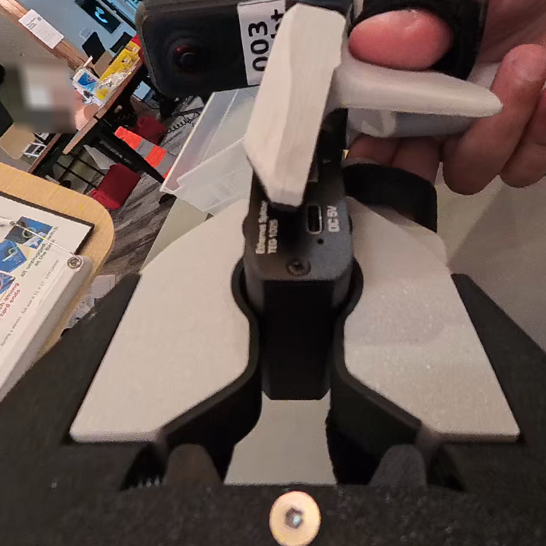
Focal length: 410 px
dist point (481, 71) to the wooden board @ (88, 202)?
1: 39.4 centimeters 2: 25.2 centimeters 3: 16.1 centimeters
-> 1
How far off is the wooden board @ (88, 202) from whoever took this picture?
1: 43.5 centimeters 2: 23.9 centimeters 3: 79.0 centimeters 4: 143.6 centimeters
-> 1
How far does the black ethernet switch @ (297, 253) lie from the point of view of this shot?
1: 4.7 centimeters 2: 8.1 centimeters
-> 2
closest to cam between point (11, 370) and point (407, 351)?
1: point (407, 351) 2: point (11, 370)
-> 1
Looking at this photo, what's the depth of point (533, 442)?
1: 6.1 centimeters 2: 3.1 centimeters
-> 1
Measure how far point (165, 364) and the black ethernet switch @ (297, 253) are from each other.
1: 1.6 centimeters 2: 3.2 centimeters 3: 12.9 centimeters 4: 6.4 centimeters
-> 2
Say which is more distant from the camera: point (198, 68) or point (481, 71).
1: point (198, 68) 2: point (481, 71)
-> 1
